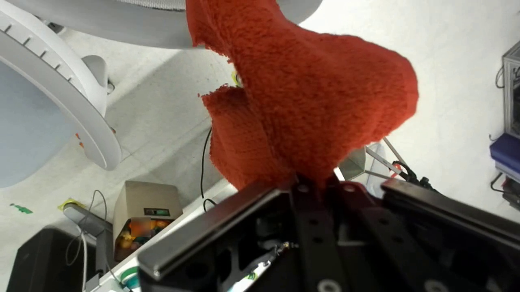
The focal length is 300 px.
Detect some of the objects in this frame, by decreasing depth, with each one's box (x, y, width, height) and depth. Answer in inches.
gray metal frame: [63, 203, 53, 71], 59.5 in
beige box: [113, 181, 70, 80], 55.0 in
white plastic chair: [0, 0, 121, 187], 16.9 in
gray metal frame: [7, 0, 315, 49], 12.9 in

